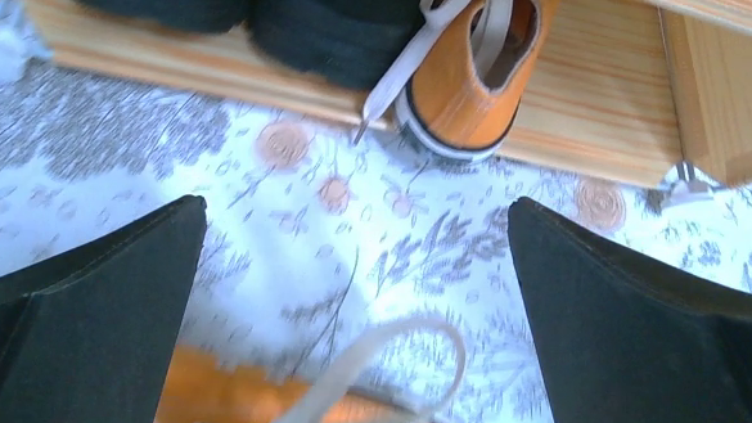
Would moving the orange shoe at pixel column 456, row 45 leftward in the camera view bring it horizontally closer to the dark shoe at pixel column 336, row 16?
yes
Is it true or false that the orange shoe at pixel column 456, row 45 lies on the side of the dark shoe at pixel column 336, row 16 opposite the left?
true
